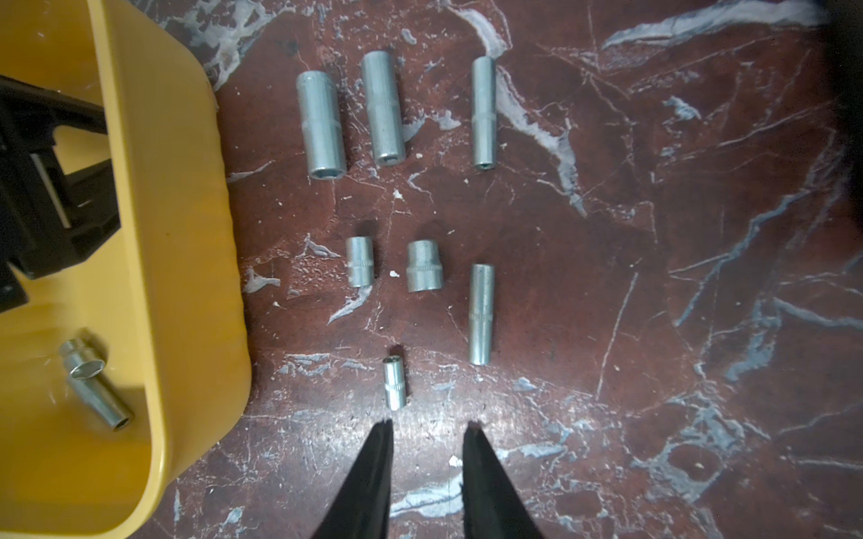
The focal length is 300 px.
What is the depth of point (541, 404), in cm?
15.6
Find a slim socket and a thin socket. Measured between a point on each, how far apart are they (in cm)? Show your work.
Slim socket: pixel (481, 317), depth ≈ 14.9 cm
Thin socket: pixel (379, 75), depth ≈ 14.9 cm
Gap in the image plane ≈ 12.1 cm
Depth gap = 14.9 − 14.9 = 0.0 cm
Straight-line distance = √(gap in the image plane² + depth gap²) = √(12.1² + 0.0²) = 12.1 cm
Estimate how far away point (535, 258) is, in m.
0.153
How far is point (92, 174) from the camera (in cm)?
15.9
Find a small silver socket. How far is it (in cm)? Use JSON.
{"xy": [361, 255], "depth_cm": 15.8}
